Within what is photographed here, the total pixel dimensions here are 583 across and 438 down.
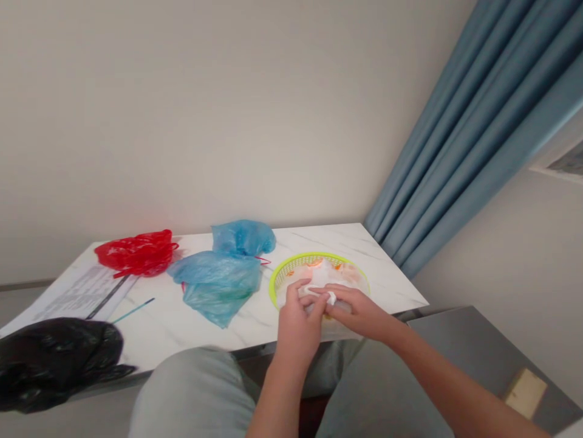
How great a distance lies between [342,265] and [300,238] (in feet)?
1.42

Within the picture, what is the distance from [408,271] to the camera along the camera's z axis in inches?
31.01

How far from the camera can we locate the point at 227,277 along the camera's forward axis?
602mm

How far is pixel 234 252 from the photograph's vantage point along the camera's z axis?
2.501 ft

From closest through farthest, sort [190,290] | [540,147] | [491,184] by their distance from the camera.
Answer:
1. [540,147]
2. [491,184]
3. [190,290]

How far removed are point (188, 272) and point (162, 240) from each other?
298 mm

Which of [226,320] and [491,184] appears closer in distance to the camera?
[491,184]

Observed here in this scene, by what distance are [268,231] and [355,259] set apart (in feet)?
1.40

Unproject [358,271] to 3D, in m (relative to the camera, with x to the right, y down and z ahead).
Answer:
(0.179, 0.184, 0.483)

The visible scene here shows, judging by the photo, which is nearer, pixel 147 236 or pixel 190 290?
pixel 190 290

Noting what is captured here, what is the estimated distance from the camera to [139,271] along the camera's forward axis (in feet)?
2.29

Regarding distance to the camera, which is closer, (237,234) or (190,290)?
(190,290)

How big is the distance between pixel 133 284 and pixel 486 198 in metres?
1.16

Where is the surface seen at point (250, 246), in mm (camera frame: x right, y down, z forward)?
(-153, 140, 762)

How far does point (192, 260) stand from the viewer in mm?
651

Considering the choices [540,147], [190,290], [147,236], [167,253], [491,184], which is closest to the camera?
[540,147]

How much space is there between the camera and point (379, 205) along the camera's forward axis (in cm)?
87.3

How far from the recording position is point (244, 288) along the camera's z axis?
62.3cm

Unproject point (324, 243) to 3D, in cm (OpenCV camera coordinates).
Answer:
(16.3, 15.9, 90.1)

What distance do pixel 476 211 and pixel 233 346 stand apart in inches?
33.76

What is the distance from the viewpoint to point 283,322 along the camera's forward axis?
0.952 feet

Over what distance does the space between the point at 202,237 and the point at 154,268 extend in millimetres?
224

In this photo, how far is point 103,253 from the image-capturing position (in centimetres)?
70.3
